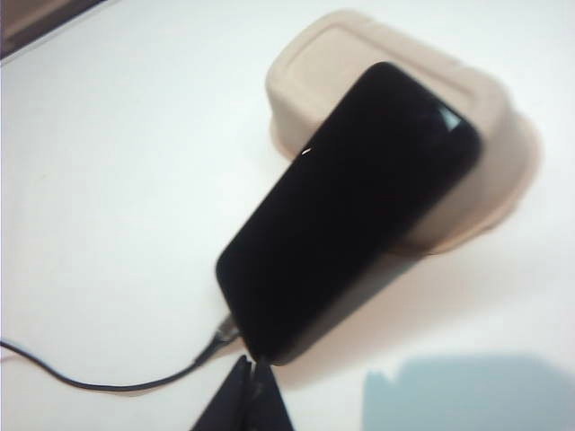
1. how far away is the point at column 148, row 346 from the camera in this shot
28.5 cm
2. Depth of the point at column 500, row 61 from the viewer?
27.1 cm
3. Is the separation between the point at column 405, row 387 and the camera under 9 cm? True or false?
false
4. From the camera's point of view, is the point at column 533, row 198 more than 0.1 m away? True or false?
true
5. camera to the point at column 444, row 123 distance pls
18.3 cm
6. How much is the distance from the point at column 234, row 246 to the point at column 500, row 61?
21.2 cm
